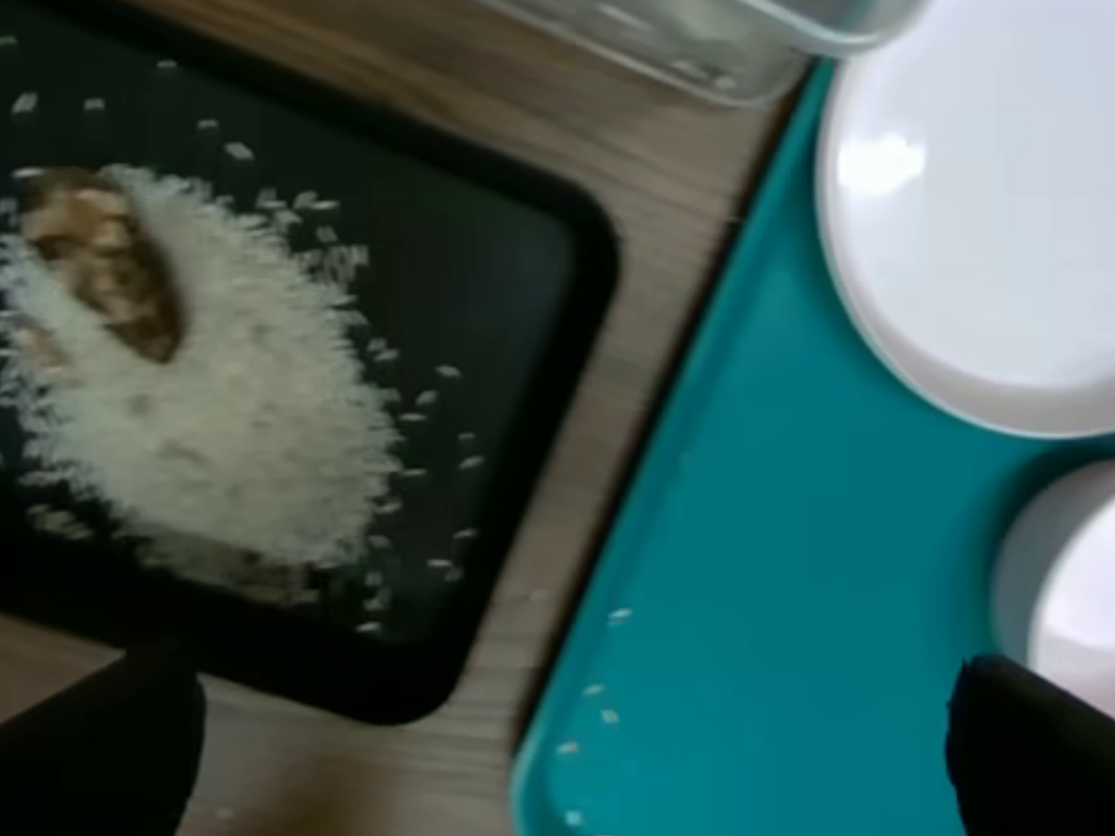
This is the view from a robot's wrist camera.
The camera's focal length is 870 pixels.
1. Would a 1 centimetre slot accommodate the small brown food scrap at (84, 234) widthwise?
no
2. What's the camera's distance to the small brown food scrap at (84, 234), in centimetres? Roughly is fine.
26 centimetres
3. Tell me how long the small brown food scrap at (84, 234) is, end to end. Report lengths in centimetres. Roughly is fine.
7 centimetres
